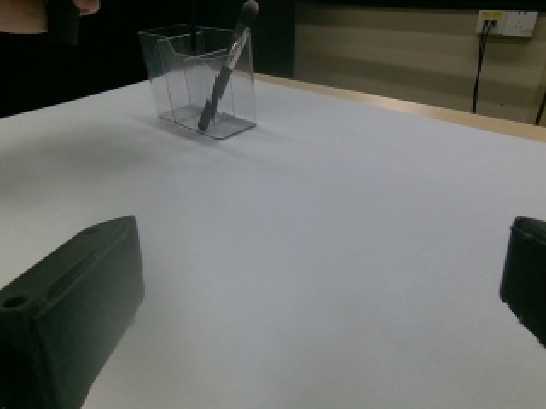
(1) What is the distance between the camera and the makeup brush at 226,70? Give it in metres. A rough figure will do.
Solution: About 0.38 metres.
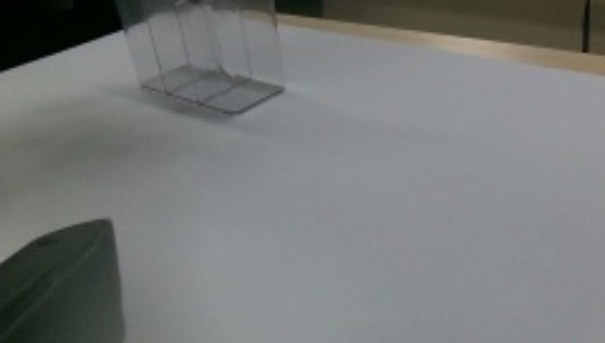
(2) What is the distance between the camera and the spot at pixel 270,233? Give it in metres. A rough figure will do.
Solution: About 0.29 metres.
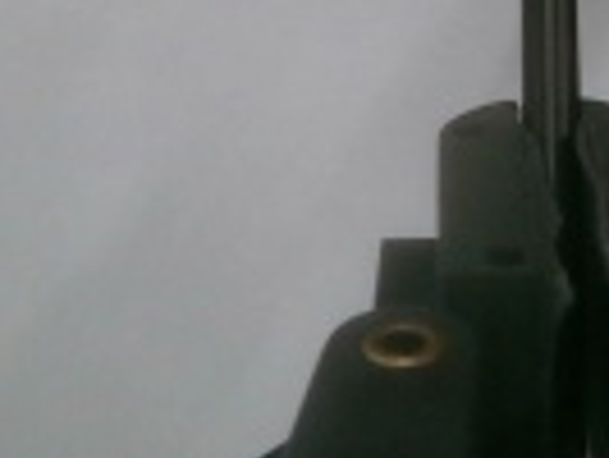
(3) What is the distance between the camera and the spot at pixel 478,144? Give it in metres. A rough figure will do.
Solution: About 0.11 metres.
